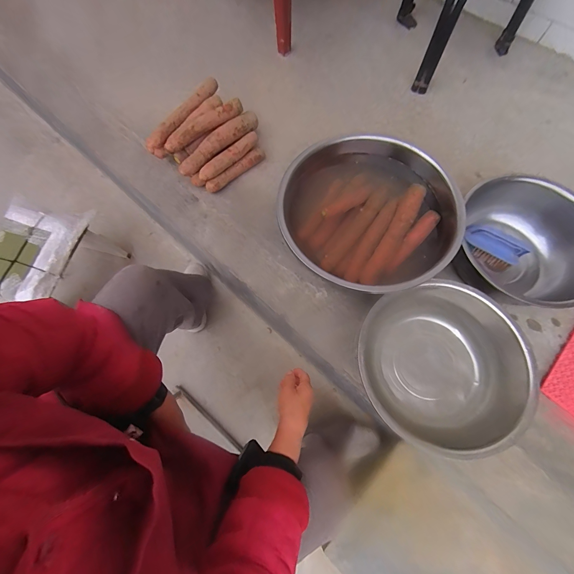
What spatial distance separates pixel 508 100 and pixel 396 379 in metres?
0.89

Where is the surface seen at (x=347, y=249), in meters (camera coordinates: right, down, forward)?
(0.131, -0.082, 0.628)

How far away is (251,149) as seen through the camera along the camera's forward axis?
2.457ft

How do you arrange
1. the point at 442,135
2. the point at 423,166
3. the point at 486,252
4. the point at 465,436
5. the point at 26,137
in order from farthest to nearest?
1. the point at 26,137
2. the point at 442,135
3. the point at 486,252
4. the point at 423,166
5. the point at 465,436

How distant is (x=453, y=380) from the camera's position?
0.58m

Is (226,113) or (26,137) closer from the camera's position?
(226,113)

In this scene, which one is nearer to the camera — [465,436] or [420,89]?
[465,436]

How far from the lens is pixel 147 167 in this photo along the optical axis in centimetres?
81.7

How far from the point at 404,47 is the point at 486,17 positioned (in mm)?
274

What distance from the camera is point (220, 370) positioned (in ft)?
3.06

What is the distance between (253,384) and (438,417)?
0.55 metres

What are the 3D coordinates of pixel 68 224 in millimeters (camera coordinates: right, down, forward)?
(-584, -168, 773)

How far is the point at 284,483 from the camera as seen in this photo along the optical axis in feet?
1.22

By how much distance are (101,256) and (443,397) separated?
3.635 feet

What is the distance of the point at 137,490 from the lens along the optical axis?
0.765 feet

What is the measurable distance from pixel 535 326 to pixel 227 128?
33.25 inches

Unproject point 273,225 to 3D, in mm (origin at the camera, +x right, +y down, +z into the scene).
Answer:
(-32, -151, 707)

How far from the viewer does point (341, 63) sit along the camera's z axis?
37.16 inches

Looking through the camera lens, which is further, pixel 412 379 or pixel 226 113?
pixel 226 113

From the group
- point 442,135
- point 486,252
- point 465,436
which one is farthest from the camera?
point 442,135

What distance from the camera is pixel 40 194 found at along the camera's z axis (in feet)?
3.77

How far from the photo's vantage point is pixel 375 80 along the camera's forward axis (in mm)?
905

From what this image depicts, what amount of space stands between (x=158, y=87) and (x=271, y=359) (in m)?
1.18
